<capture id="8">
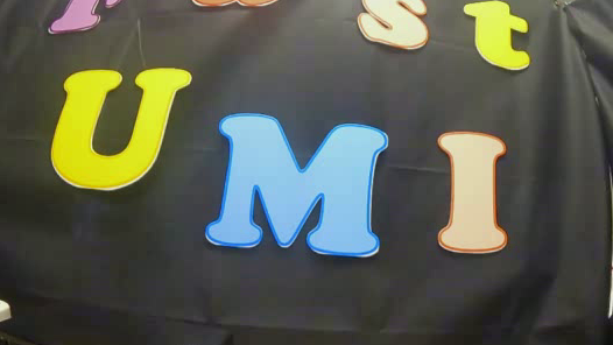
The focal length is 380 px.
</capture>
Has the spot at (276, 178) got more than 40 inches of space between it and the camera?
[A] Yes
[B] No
[B] No
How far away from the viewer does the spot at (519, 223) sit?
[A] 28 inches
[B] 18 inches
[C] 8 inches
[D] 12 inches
[A] 28 inches
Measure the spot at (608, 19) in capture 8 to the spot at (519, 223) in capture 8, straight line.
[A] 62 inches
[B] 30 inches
[B] 30 inches
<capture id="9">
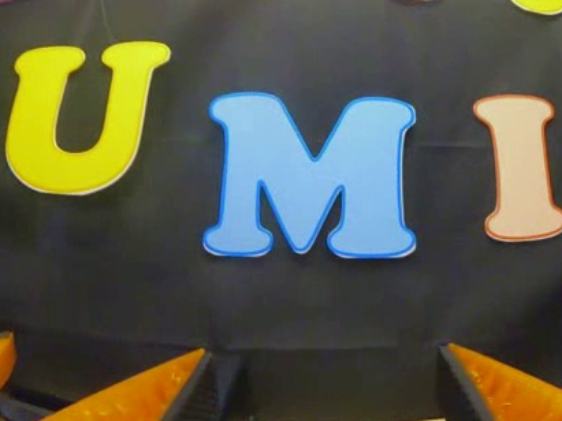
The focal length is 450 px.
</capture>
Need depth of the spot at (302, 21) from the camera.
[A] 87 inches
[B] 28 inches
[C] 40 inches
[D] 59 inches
[B] 28 inches
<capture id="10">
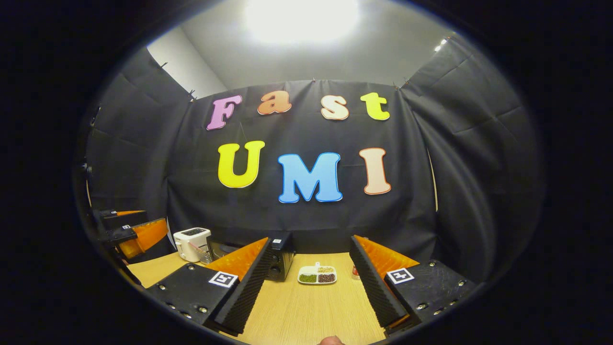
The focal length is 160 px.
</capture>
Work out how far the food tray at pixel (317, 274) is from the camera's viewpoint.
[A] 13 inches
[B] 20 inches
[B] 20 inches
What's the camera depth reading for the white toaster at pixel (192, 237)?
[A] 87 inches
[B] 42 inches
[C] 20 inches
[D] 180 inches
[C] 20 inches
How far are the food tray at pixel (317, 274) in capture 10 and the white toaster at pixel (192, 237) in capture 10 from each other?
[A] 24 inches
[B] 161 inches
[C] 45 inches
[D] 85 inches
[A] 24 inches
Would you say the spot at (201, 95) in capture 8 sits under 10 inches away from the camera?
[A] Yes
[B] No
[B] No
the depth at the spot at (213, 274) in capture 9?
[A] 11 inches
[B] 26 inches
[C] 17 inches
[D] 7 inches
[B] 26 inches
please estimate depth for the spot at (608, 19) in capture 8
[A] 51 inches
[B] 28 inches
[B] 28 inches
